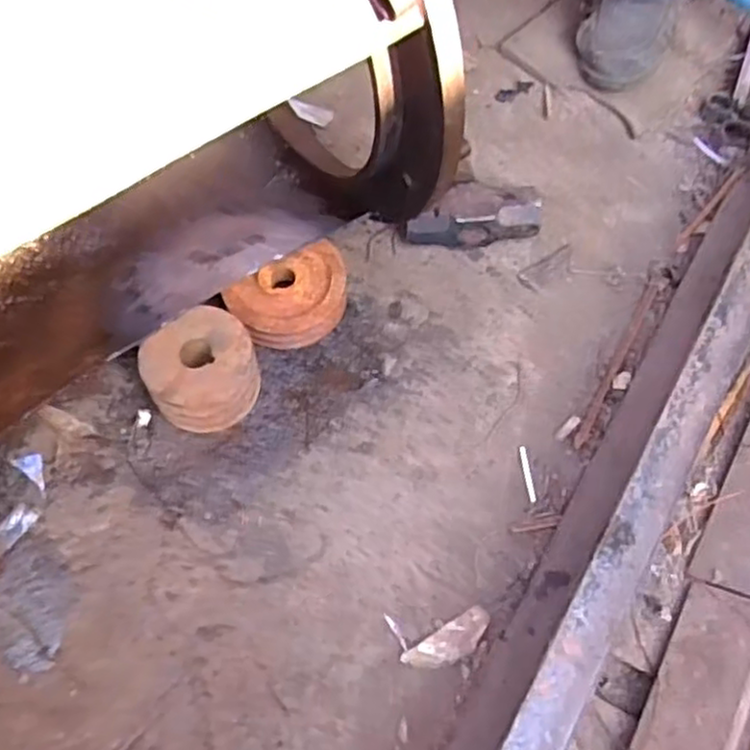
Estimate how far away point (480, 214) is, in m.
0.723
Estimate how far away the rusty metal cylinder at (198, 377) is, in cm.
65.5
